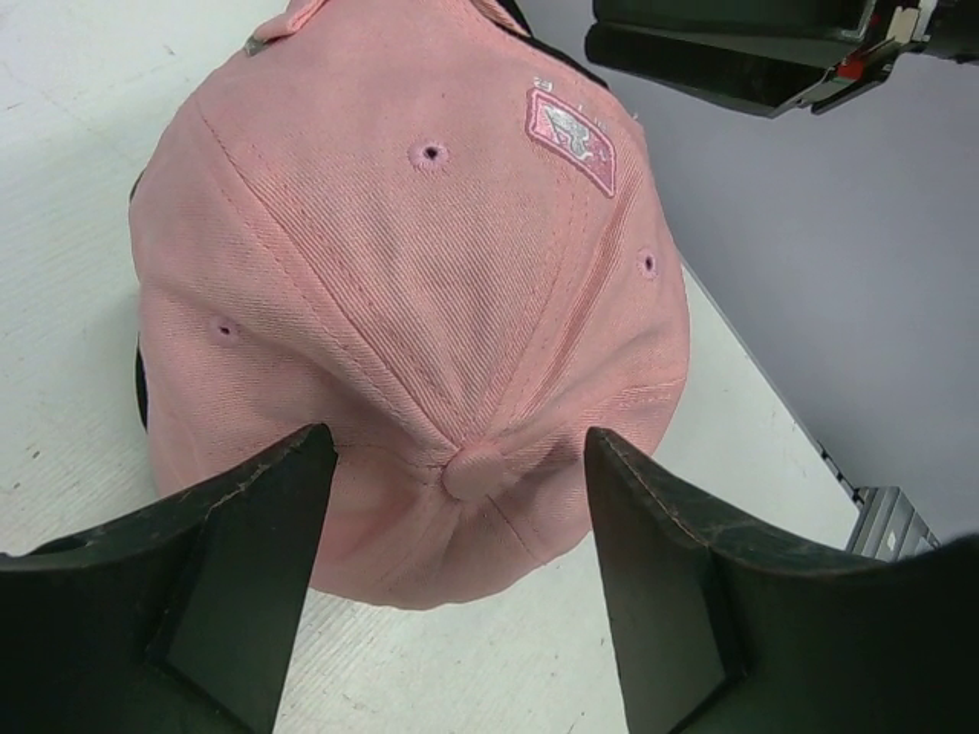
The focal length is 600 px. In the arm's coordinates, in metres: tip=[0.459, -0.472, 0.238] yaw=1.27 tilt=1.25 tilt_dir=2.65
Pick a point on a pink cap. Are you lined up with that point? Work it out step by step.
Pink cap: at (403, 245)
Spot straight below the gripper: (456, 440)
Offset right in the picture ≈ -0.027 m
Offset up in the picture ≈ 0.033 m
Picture right, in the arm's axes = (cos(yaw), sin(yaw)) = (cos(1.27), sin(1.27)) = (0.296, 0.955)
Picture up, in the arm's axes = (-sin(yaw), cos(yaw)) = (-0.955, 0.296)
Move = offset right * picture right + offset up * picture up = -0.027 * (0.296, 0.955) + 0.033 * (-0.955, 0.296) = (-0.040, -0.016) m
Target = tip + move = (0.459, -0.472) + (-0.040, -0.016) = (0.419, -0.488) m
Distance to move = sqrt((-0.040)^2 + (-0.016)^2) = 0.043 m
Lined up (within 0.02 m)? 0.043 >= 0.02, so no
